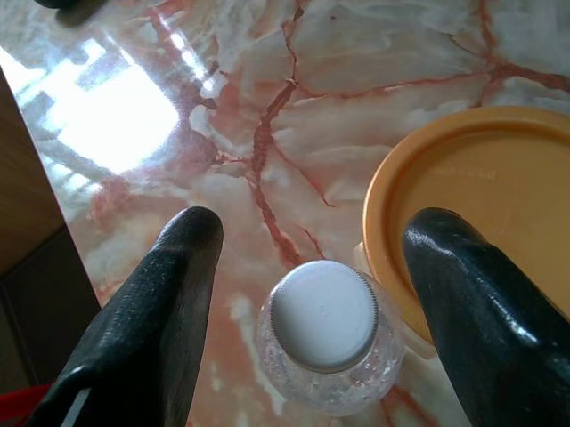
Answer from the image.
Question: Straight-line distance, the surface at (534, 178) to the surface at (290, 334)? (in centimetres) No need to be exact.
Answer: 15 centimetres.

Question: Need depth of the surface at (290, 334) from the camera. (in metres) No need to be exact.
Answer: 0.09 metres.

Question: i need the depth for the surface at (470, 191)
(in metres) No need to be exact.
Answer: 0.17 metres.

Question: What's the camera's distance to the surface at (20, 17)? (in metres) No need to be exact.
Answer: 0.43 metres.

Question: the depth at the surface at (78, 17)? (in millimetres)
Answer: 404 millimetres.

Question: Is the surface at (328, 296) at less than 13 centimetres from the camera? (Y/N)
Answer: Y.

